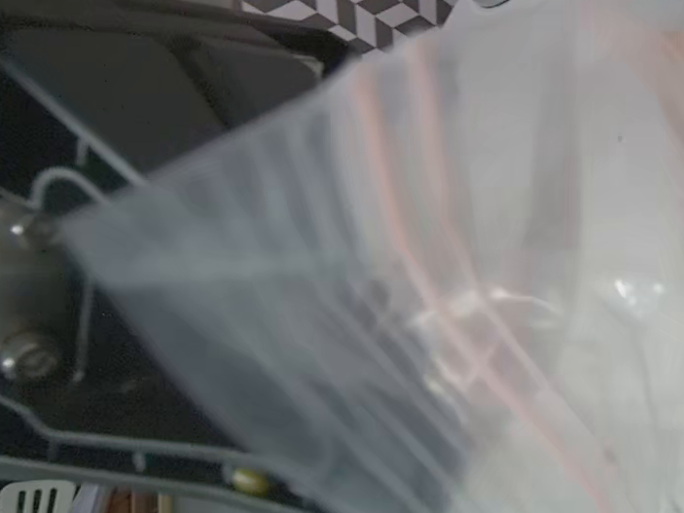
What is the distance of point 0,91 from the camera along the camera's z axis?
4.18 inches

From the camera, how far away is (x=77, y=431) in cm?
11.4

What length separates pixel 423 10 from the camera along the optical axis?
0.640 m

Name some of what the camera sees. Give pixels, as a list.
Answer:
- clear plastic resealable bag (439, 283)

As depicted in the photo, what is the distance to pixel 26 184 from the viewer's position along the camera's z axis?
0.354 ft
